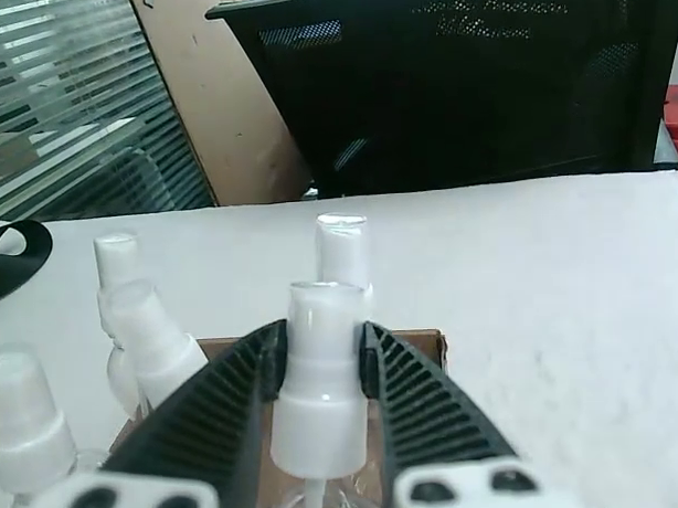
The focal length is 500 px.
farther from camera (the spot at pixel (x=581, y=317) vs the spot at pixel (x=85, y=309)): the spot at pixel (x=85, y=309)
